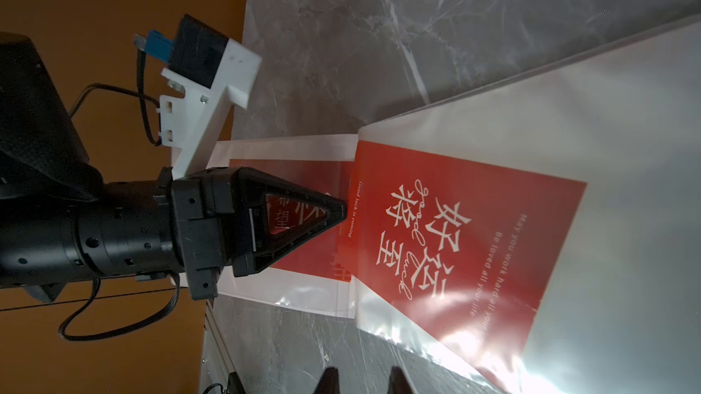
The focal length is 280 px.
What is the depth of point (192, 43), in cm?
15.9
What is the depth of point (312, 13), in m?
0.31
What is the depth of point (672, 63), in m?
0.10
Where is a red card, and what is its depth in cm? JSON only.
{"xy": [453, 235], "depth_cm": 15.7}
